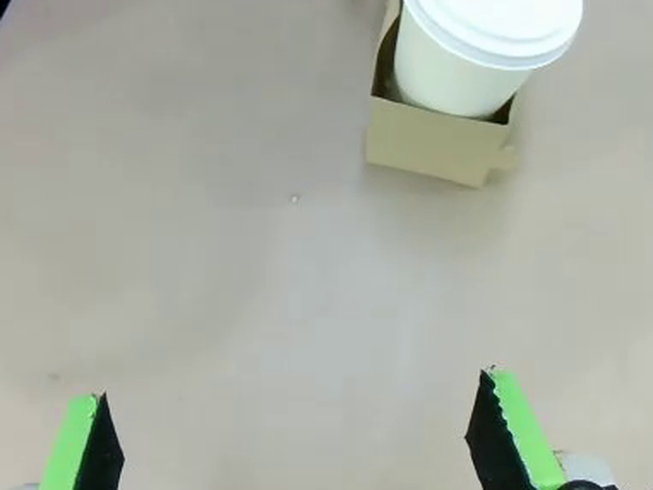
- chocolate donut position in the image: Can't see any chocolate donut
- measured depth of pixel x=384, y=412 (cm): 38.3
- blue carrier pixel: No blue carrier in view
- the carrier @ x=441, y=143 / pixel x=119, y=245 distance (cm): 23.0
